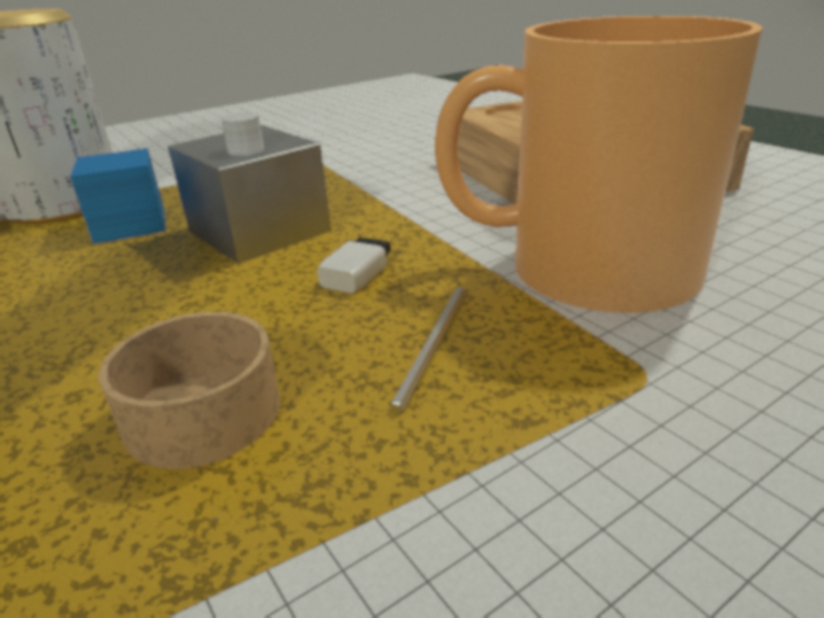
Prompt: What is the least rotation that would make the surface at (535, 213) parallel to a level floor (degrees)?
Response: Approx. 90 degrees

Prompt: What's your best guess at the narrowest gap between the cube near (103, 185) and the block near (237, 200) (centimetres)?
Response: Approx. 1.3 cm

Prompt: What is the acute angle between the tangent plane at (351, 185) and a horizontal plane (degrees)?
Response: Approx. 1 degree

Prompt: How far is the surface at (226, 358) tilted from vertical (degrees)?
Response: Approx. 2 degrees

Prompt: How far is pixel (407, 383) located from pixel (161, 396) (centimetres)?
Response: Approx. 8.5 cm

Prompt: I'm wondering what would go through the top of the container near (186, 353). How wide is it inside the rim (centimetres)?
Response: Approx. 4.6 cm

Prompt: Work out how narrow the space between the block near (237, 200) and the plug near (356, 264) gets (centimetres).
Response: Approx. 3.6 cm

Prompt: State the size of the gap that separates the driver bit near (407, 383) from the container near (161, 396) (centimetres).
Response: Approx. 3.7 cm

